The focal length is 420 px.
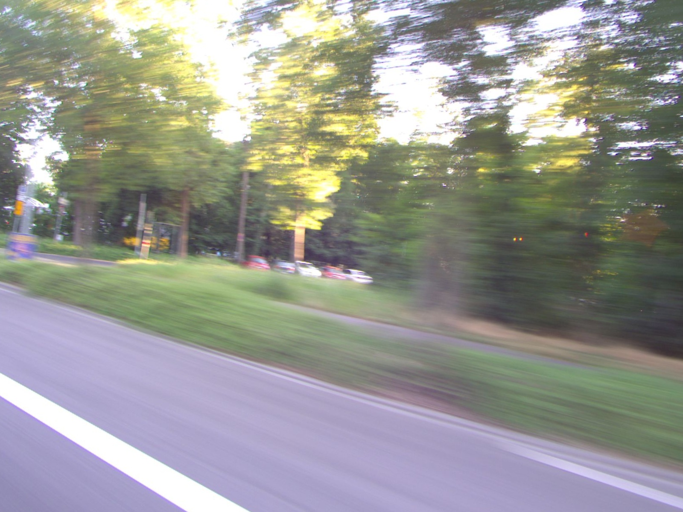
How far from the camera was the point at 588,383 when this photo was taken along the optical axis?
4.96 m

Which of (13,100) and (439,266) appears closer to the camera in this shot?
(439,266)

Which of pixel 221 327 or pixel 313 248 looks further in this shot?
pixel 313 248

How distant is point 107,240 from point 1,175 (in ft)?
31.7

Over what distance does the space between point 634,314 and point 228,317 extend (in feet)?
51.0

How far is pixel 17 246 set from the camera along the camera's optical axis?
43.1ft

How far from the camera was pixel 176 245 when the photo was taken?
131ft

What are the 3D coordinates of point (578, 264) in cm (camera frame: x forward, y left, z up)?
(1205, -670, -23)

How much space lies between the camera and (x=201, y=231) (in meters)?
41.2

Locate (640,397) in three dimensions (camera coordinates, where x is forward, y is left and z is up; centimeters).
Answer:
(490, -345, -157)

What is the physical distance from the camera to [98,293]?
28.8 feet

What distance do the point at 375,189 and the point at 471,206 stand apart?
6.17 metres

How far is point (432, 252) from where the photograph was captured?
5862 millimetres

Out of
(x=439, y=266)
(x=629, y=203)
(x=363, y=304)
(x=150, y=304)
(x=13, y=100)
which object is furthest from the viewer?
(x=363, y=304)

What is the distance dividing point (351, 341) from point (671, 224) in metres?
8.46

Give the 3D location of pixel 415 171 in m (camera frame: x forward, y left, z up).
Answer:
(6.31, -1.09, 1.20)

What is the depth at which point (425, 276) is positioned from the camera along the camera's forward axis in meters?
15.5

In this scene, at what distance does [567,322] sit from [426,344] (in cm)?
1098

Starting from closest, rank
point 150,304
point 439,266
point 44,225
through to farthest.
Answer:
point 439,266 < point 150,304 < point 44,225

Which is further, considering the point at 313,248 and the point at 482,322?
the point at 313,248

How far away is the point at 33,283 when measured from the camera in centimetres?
1013

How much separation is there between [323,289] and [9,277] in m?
8.89

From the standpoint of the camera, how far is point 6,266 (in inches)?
434
